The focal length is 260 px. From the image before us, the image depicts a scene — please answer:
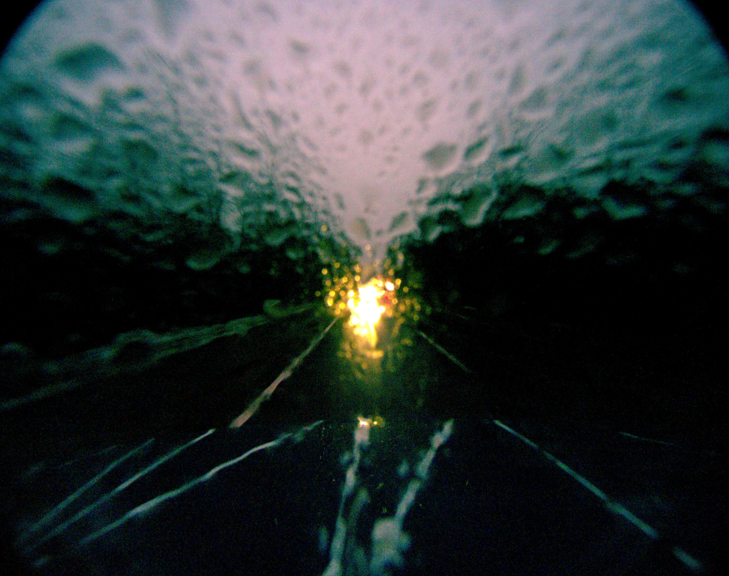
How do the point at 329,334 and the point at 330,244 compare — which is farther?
the point at 330,244

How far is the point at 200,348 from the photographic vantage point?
8.35 metres

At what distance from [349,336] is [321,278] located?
45.1 m

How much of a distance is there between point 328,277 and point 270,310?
36654 mm

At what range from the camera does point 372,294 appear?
38156 millimetres

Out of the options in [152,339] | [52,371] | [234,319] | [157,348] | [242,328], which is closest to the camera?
[52,371]

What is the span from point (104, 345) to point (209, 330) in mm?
3552

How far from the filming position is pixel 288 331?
36.8ft

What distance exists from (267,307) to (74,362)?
589 inches

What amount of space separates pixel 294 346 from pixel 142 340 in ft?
22.5

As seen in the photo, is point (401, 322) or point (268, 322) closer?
point (401, 322)

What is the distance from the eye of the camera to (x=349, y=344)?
777 cm

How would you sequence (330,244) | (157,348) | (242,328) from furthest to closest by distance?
(330,244) > (242,328) > (157,348)

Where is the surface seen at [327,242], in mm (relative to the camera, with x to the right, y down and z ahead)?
(-8515, -10570, 56153)

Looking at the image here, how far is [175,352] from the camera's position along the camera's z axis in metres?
7.72

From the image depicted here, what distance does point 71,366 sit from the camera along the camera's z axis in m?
6.41

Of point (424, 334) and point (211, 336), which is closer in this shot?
point (424, 334)

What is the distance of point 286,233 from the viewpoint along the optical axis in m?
31.1

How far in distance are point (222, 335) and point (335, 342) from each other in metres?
5.65

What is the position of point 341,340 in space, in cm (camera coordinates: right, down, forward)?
(-81, 163, 837)

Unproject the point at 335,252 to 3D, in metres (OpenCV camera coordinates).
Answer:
(-6.87, -8.55, 58.05)

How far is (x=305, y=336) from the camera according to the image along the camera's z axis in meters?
9.71

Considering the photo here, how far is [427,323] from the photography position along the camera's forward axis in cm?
1180
